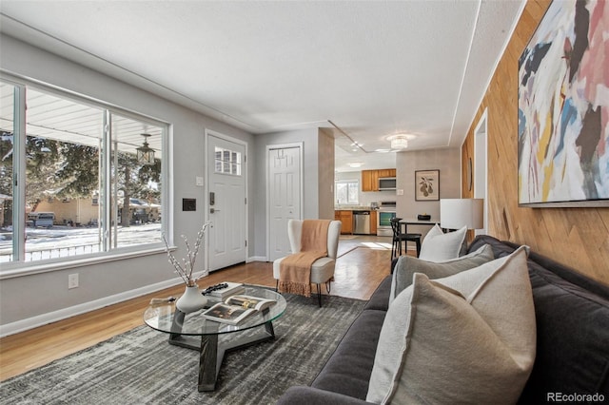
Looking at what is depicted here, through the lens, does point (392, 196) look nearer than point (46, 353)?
No

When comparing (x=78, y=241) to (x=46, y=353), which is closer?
(x=46, y=353)

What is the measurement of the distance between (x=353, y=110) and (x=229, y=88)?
1.74 m

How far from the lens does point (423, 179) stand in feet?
22.7

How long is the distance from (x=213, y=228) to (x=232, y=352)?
268cm

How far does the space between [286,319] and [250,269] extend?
7.26ft

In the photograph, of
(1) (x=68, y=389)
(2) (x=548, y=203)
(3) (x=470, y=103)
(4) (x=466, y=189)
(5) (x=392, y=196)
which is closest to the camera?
(2) (x=548, y=203)

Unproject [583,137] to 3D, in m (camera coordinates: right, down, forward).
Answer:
(1.06, -0.25, 1.08)

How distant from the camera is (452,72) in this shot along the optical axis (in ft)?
9.46

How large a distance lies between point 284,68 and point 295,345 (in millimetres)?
2508

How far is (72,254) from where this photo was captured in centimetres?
279

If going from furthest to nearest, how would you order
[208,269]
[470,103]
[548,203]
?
[208,269] → [470,103] → [548,203]

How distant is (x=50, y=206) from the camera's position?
264 cm

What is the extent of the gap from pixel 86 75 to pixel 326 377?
11.2ft

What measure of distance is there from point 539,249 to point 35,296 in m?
3.76

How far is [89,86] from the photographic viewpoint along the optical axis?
9.29 ft

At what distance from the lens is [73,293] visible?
2.70 meters

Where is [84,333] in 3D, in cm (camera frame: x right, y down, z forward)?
(-181, 107, 233)

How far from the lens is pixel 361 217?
391 inches

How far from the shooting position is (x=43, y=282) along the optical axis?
8.17ft

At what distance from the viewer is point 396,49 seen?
8.14 ft

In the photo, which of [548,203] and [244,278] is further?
[244,278]

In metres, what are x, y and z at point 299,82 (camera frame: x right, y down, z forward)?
(-0.06, -1.33, 3.14)
